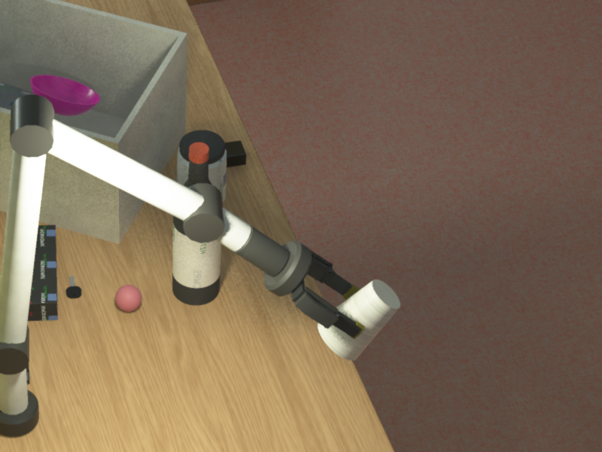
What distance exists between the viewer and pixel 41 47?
3733mm

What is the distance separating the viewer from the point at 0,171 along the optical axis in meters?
3.538

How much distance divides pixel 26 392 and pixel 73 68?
0.731m

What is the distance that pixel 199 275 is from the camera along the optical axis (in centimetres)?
341.7

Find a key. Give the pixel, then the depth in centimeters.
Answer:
(73, 290), 347.0 centimeters

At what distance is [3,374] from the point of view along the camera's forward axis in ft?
10.413

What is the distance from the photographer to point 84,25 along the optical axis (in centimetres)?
366.7

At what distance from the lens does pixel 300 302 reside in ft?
10.109

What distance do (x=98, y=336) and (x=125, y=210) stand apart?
0.242 m

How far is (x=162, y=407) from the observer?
330.3 cm

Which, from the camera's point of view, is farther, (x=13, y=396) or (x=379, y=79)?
(x=379, y=79)

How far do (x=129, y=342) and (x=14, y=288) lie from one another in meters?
0.386

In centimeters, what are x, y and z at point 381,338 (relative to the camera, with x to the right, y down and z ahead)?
(17.0, 23.9, 460.3)

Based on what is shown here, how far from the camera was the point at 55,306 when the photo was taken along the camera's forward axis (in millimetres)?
3404

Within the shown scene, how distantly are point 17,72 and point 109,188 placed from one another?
42.1cm

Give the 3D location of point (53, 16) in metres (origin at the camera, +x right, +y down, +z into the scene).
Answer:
(-0.420, -0.355, 3.677)

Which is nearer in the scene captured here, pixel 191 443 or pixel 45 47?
pixel 191 443

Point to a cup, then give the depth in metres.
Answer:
(366, 313), 3.142 metres

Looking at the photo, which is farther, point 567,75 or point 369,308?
point 567,75
